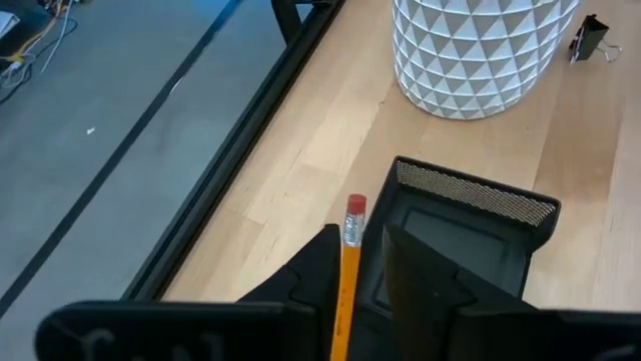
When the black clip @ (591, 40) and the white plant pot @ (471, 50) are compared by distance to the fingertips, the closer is the white plant pot.
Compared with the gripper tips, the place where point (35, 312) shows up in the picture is lower.
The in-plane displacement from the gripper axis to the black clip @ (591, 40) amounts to 0.214 m right and 0.076 m up.
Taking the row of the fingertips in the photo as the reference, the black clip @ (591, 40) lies above it.
